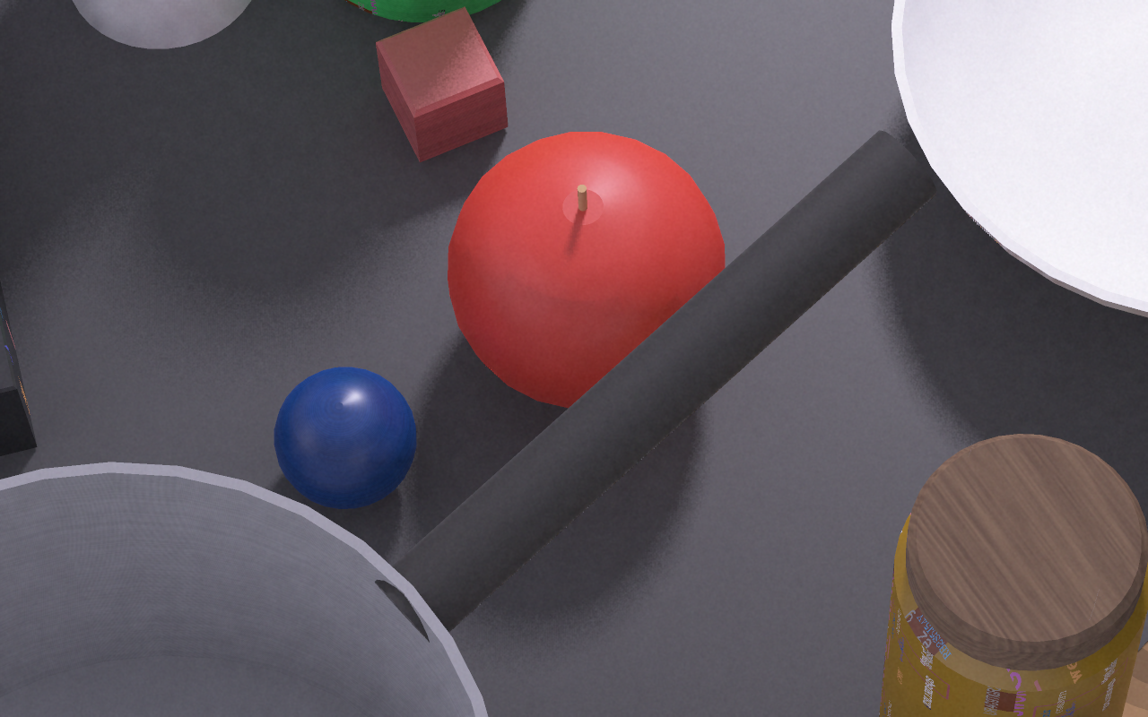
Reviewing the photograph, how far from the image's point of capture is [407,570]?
3.244 ft

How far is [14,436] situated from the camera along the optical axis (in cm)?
112.5

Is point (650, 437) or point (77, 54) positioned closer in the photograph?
point (650, 437)

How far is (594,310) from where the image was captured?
1078 millimetres

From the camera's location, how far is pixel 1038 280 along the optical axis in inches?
45.26

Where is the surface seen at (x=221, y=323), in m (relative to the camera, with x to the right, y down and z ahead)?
(-0.102, -0.010, 1.152)

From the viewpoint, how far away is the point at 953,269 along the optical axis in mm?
1152

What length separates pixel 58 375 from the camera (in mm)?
1146

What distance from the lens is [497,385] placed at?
3.739 feet

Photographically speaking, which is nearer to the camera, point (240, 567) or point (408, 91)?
point (240, 567)

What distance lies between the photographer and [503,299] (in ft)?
3.56

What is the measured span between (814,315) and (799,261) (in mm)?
149

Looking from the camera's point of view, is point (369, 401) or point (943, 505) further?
point (369, 401)

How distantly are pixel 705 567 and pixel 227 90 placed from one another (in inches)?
8.31

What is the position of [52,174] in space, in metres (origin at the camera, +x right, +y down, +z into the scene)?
(-0.154, -0.054, 1.176)

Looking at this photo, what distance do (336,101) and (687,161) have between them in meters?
0.11

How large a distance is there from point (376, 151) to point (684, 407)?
8.33 inches
